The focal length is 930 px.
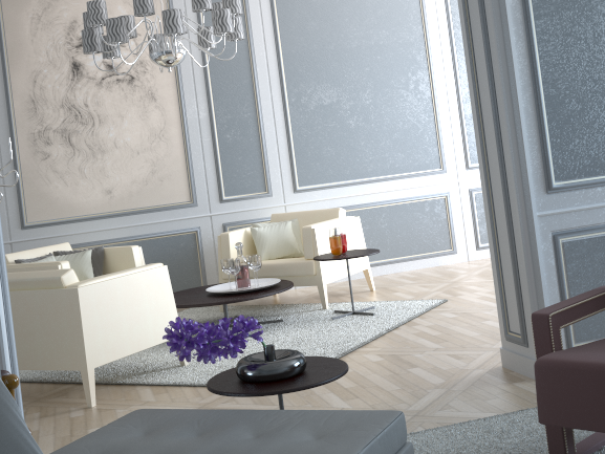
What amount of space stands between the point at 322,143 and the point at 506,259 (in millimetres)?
3538

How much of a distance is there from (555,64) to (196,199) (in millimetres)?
3815

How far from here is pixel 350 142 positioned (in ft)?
24.2

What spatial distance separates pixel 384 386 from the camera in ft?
13.2

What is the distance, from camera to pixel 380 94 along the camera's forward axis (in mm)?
7415

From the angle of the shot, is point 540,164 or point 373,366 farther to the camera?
point 373,366

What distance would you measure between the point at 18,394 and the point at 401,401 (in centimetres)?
146

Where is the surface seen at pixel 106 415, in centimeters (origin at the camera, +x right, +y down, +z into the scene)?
(-85, 82, 412)

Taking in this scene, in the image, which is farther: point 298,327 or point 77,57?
point 77,57

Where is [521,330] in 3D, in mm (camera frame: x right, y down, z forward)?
(898, 422, 3875)

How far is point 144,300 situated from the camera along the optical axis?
4686 mm

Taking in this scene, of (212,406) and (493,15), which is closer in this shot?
(493,15)

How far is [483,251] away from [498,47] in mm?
4134

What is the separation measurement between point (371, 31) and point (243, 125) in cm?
130

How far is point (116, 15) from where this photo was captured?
6862 millimetres

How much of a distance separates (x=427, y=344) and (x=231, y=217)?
9.04 ft

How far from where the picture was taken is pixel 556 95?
377 centimetres

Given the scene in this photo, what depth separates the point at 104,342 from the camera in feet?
14.5

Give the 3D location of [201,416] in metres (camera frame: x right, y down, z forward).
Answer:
(-0.26, 0.49, 2.48)

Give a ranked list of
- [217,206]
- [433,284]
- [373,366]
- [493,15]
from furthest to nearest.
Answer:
[217,206] → [433,284] → [373,366] → [493,15]

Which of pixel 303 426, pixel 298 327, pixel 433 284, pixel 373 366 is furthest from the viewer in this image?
pixel 433 284

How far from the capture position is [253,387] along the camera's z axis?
8.58 ft

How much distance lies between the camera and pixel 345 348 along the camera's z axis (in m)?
4.81
